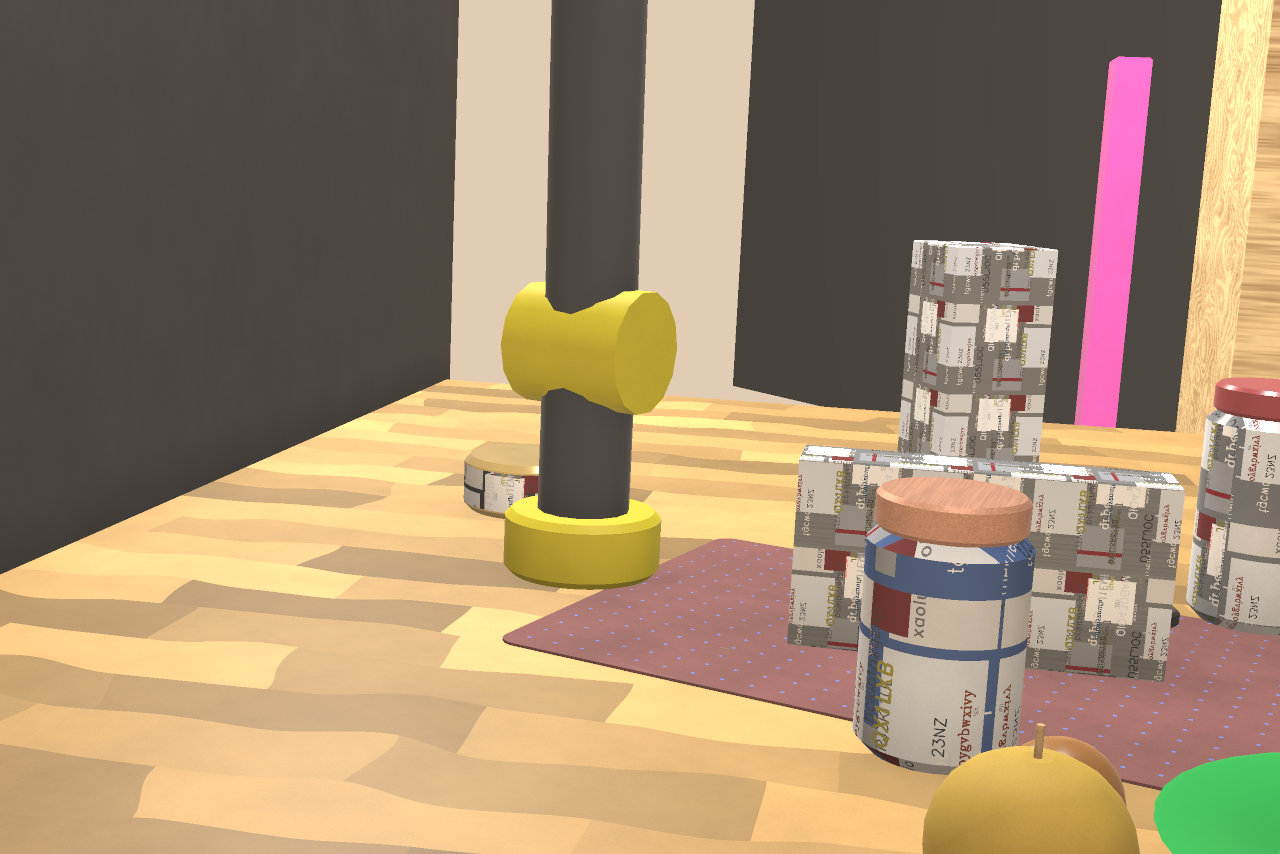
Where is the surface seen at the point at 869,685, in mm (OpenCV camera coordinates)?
(89, 100, 585)

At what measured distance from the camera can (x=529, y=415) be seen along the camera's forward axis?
1.34 meters

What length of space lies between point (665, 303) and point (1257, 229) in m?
1.11

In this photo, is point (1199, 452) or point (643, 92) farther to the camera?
point (1199, 452)

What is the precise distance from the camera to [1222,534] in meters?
0.78

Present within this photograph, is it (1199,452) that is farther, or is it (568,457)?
(1199,452)

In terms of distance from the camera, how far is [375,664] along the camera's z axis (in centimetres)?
67.5

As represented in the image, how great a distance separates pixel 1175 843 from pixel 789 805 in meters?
0.13

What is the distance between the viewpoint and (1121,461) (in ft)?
4.12

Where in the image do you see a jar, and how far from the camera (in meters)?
(943, 622), 0.561 meters

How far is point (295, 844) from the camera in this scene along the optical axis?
49.8 cm

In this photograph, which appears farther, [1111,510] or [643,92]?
[643,92]

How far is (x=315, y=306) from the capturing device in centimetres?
118.0

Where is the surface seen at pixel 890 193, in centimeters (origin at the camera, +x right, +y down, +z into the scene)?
(93.2, -86.9, 564.2)

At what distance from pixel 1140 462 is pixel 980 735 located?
2.453 feet

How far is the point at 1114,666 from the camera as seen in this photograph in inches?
27.52

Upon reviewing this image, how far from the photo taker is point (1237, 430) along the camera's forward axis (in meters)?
0.77

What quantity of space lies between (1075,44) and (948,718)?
473.6 centimetres
